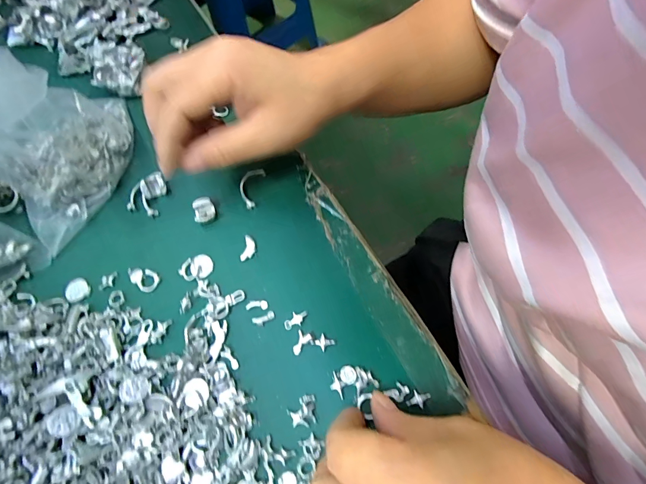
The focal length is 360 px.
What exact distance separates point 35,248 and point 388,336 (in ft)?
0.83

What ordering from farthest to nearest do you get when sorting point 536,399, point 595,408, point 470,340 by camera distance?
point 470,340, point 536,399, point 595,408

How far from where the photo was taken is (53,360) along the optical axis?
21.4 centimetres

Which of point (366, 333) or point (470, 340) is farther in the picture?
point (470, 340)

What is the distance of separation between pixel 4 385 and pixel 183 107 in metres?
0.18

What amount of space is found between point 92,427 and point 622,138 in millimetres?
300

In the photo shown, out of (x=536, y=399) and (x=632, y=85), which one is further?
(x=536, y=399)

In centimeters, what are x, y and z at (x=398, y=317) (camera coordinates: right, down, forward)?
(4.8, 4.8, 22.8)

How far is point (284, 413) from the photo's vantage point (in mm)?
208

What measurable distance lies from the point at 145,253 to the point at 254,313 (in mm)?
92

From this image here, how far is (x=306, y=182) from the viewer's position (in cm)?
27.1

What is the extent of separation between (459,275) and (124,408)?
270mm

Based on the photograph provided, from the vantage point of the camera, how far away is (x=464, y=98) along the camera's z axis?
0.30 metres

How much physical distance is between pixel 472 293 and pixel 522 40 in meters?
0.19

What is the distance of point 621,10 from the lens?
139mm

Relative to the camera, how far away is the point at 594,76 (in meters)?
0.16

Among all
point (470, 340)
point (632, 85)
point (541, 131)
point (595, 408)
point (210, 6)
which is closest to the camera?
point (632, 85)

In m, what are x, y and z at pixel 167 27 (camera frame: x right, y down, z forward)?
(-0.150, -0.207, 0.347)

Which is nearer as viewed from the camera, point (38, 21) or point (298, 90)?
point (298, 90)

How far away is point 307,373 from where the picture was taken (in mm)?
216

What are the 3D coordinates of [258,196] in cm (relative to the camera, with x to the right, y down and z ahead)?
(-4.8, -3.4, 26.7)

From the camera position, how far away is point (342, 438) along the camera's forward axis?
161mm

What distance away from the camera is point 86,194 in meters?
0.27
